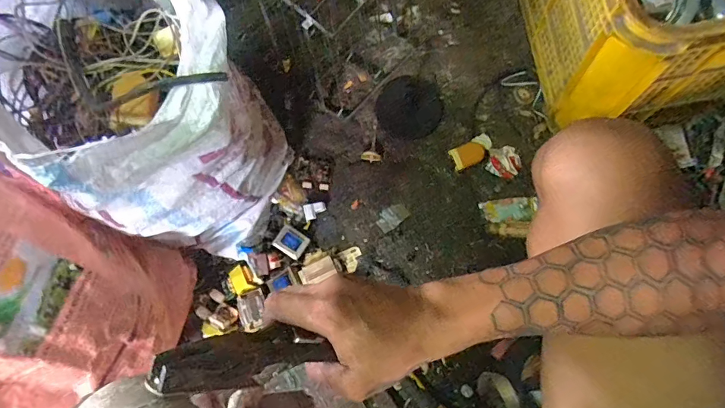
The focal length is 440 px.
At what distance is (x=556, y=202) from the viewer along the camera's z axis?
1.146 ft

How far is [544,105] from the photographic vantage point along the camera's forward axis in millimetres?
771

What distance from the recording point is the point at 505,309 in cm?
28.1

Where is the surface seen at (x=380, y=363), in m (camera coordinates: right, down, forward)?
(0.011, 0.098, 0.268)

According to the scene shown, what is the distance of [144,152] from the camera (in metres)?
0.341

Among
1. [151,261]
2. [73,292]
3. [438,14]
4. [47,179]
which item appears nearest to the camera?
[47,179]

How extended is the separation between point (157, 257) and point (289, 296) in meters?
0.454

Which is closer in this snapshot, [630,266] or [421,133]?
[630,266]

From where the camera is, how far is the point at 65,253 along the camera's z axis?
0.443 meters

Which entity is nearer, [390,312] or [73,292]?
[390,312]

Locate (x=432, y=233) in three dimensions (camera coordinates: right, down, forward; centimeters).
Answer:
(11.9, 5.0, 73.7)

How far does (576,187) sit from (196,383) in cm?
29.5

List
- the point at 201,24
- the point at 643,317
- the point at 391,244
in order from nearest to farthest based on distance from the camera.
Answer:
the point at 643,317, the point at 201,24, the point at 391,244

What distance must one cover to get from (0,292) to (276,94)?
0.525 meters

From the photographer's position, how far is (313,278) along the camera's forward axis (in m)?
0.693

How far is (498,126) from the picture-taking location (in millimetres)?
769

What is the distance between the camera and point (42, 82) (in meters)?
0.536

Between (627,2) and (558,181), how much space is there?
0.290m

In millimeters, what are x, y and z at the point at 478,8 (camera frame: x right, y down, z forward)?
(222, -372, 830)

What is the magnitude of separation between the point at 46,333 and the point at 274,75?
1.753 feet

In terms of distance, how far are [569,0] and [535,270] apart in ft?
1.705

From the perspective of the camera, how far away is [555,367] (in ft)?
1.320

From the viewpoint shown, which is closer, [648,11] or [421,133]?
[648,11]
